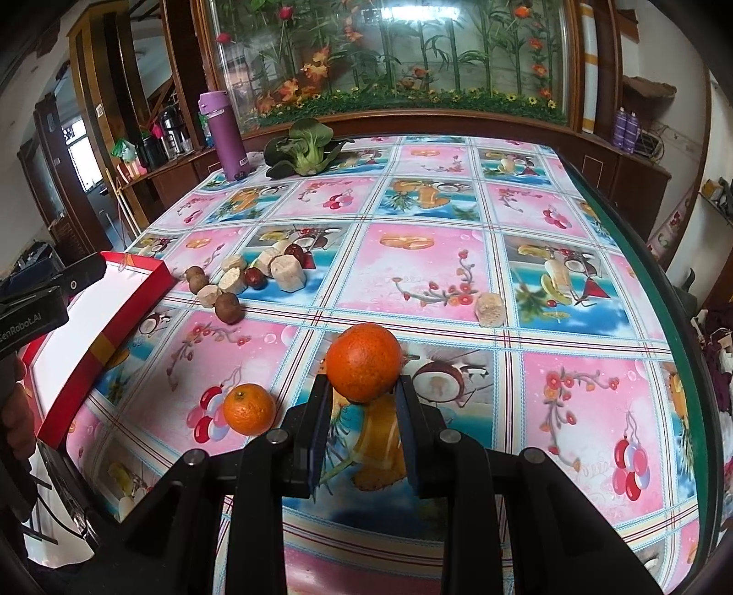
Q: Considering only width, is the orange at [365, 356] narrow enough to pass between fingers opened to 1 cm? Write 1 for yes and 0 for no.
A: 0
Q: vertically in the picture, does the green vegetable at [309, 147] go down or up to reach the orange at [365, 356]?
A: down
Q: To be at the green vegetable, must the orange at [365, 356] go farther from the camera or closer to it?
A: farther
